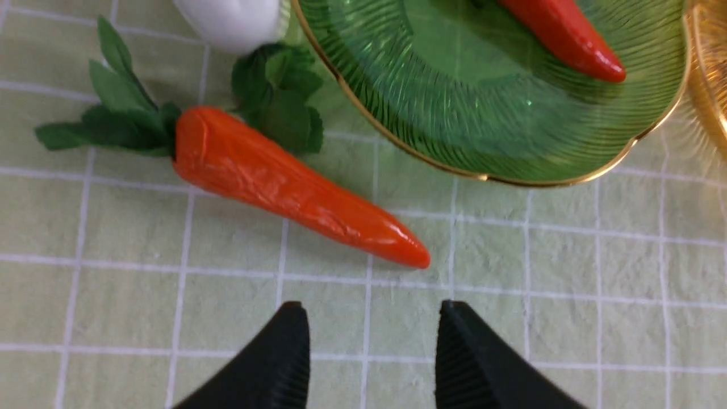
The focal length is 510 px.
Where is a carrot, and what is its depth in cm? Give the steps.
Location: (230, 161)
Edges: (176, 132), (429, 258)
Size in the image = √((429 − 176)² + (258 − 132)²) = 283 px
Real size ≈ 14.2 cm
Distance from the camera = focal length × real size ÷ size in the image = 510 × 14.2 ÷ 283 = 25.6 cm
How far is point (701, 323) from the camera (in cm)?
32.8
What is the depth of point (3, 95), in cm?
24.5
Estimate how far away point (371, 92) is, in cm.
28.3
